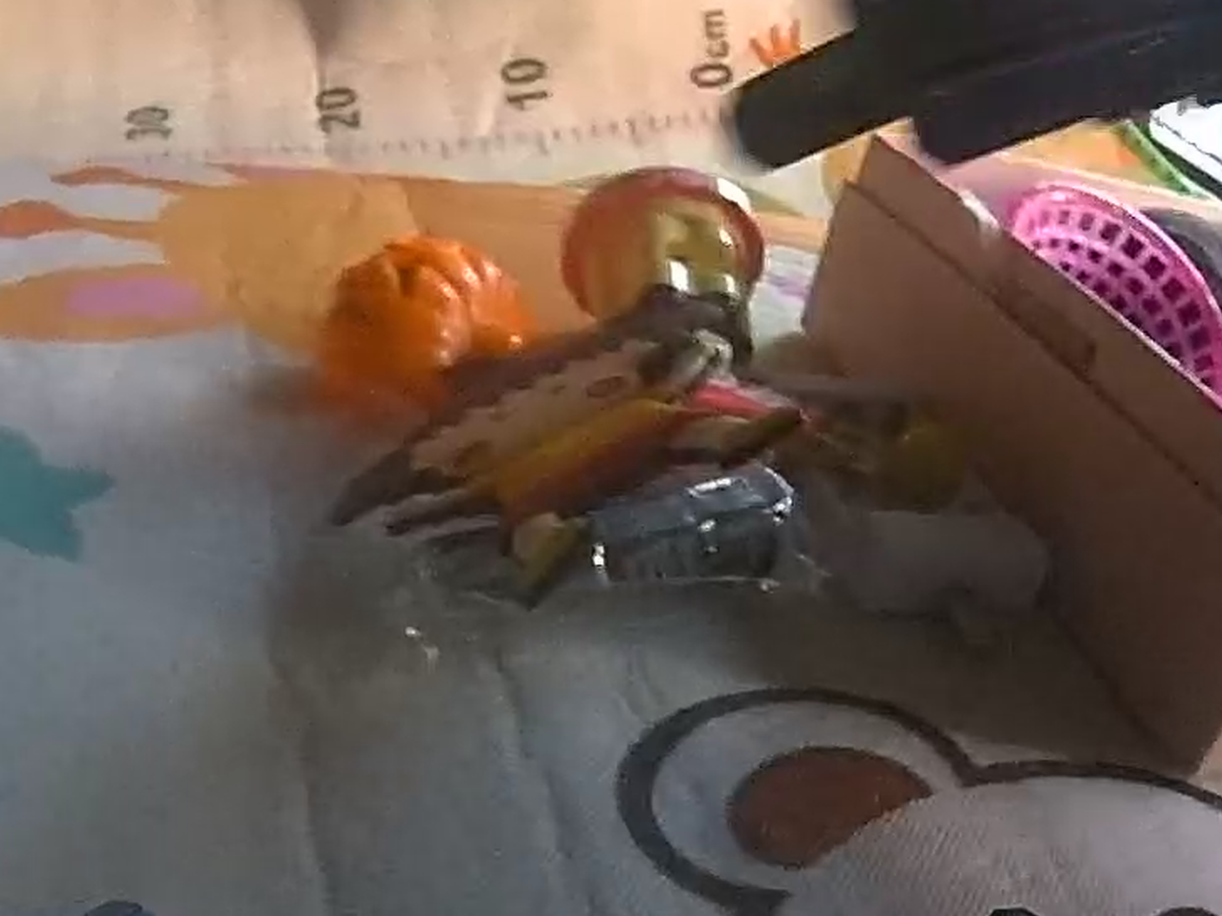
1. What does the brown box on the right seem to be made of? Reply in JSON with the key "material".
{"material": "cardboard"}
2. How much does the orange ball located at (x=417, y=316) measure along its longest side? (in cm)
5.2cm
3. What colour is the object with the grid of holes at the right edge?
Bright pink
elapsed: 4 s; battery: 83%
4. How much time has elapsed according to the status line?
The elapsed time is 4 seconds.
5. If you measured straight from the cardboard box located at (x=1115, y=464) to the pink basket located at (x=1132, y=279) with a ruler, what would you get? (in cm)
10.6cm
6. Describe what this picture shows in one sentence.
A pile of assorted small items, some in clear plastic, lies on a cartoon-printed mat beside a brown box, with a dark gripper reaching in from the top right.
